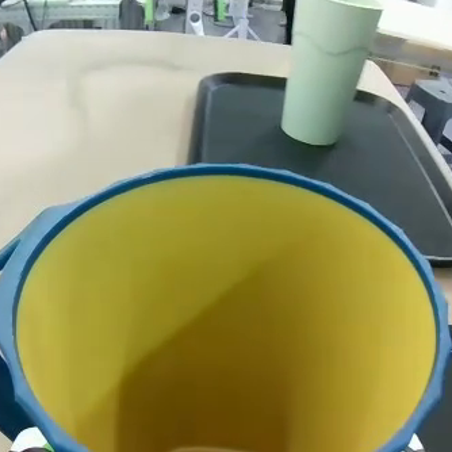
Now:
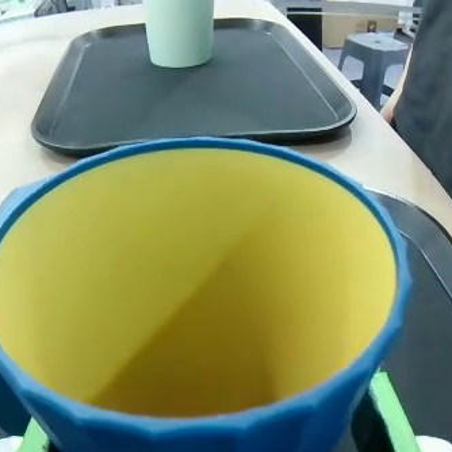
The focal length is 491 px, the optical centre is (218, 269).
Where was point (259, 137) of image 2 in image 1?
hidden
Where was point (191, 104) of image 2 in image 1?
hidden
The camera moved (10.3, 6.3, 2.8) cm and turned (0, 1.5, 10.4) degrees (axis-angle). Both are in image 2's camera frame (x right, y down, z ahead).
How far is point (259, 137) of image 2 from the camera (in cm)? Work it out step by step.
Match in image 1: hidden, so can't triangulate
Depth ≈ 35.8 cm
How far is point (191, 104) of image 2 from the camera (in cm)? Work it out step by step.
Match in image 1: hidden, so can't triangulate
Depth ≈ 41.8 cm
